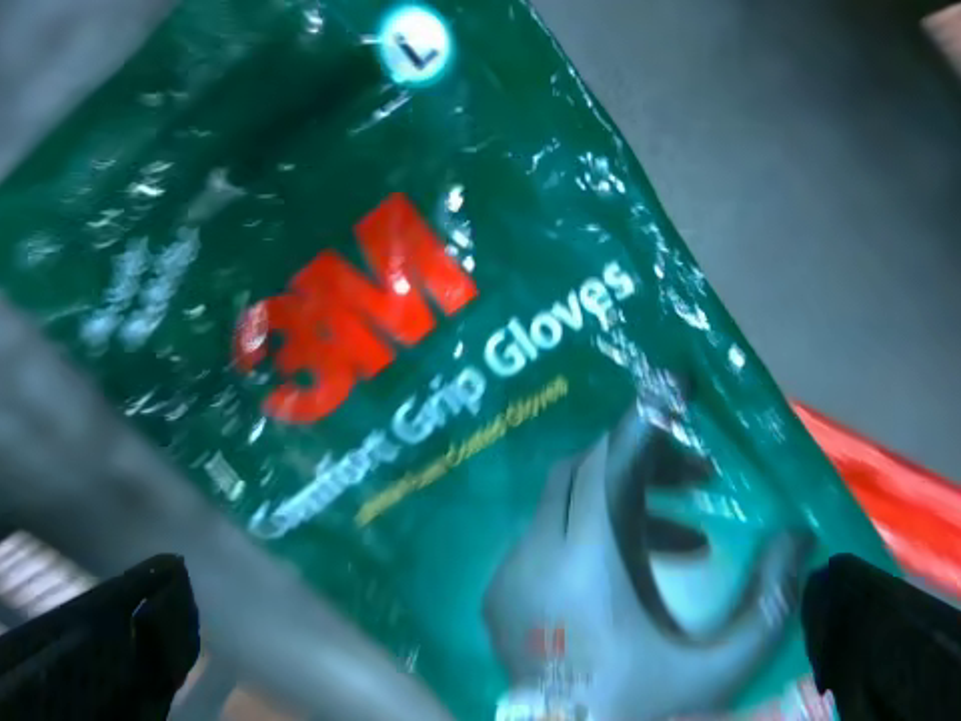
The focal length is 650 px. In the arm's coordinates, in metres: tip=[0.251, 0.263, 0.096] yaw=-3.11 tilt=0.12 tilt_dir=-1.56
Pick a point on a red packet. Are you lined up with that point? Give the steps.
Red packet: pixel (929, 511)
Spot straight below the gripper: (506, 393)
Gap right in the image ≈ 0.117 m
Gap up in the image ≈ -0.033 m
Image right, in the arm's axes = (cos(yaw), sin(yaw)) = (cos(-3.11), sin(-3.11)) = (-1.000, -0.032)
Image up, in the arm's axes = (-sin(yaw), cos(yaw)) = (0.032, -1.000)
Move = gap right × image right + gap up × image up = 0.117 × (-1.000, -0.032) + (-0.033) × (0.032, -1.000) = (-0.118, 0.029) m
Goal = tip + move = (0.251, 0.263) + (-0.118, 0.029) = (0.133, 0.292) m
Distance to move = √((-0.118)² + 0.029²) = 0.122 m
Lined up (within 0.02 m)? 0.122 ≥ 0.02, so no
